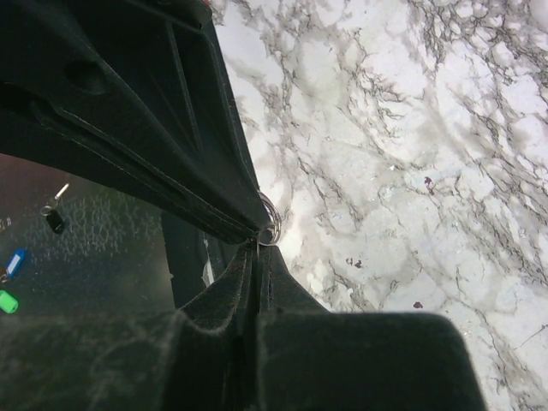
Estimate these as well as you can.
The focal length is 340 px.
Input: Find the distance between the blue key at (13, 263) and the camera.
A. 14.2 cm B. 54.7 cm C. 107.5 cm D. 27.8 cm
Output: B
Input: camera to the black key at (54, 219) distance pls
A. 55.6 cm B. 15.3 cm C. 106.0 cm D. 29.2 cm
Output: A
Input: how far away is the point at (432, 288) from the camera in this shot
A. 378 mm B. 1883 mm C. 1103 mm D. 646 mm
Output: A
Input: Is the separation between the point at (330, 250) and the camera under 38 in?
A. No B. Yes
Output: B
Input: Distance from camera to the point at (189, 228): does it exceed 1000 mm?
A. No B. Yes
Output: A
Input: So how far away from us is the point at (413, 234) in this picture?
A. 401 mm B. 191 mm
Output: A
